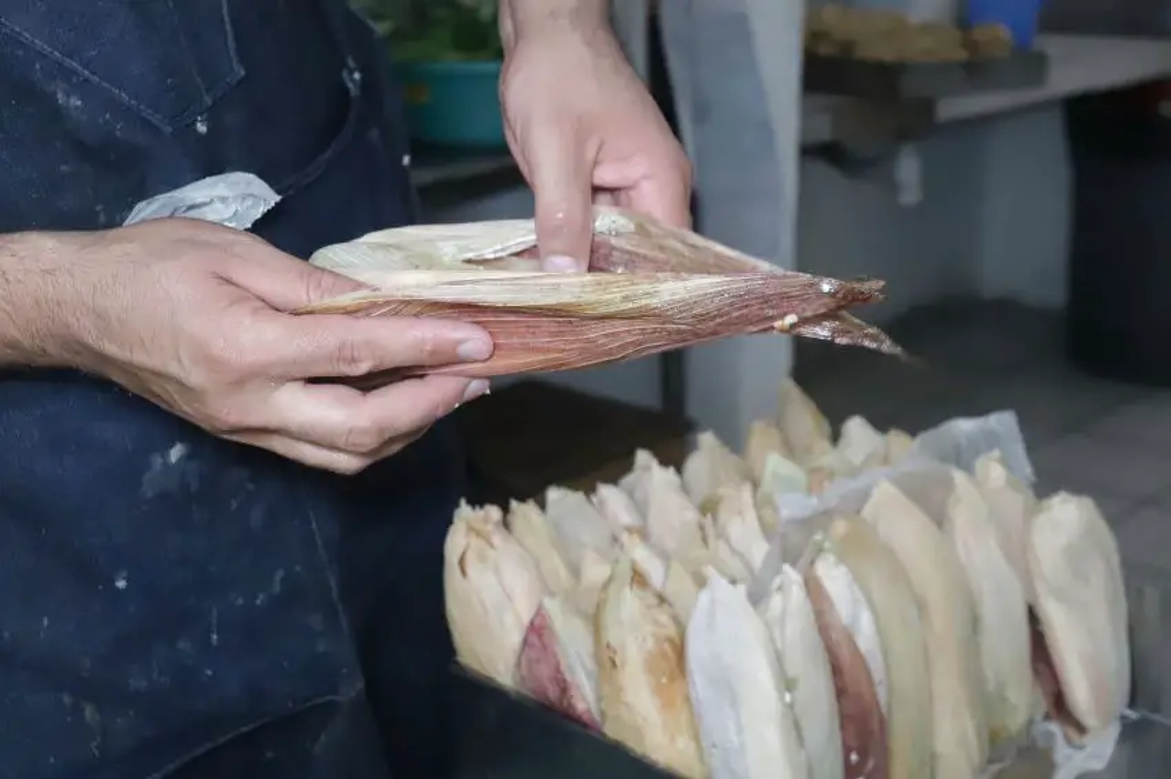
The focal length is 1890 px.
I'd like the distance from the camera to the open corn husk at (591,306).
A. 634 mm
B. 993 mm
A. 634 mm
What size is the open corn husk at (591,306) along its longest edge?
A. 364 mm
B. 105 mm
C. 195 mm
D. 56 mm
C. 195 mm
